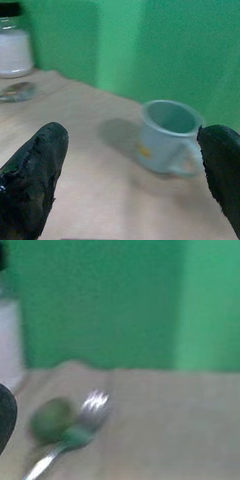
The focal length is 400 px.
**In three-dimensional space, how far apart are the fork at pixel <91, 403> and the spoon at pixel <50, 420>?**
Roughly 1.9in.

**camera to the fork at pixel <91, 403> distance pls**
Roughly 15.3in from the viewpoint.

**Out of pixel <116, 302> and the spoon at pixel <50, 420>, which one is the farther away?**
Pixel <116, 302>, I'd say.

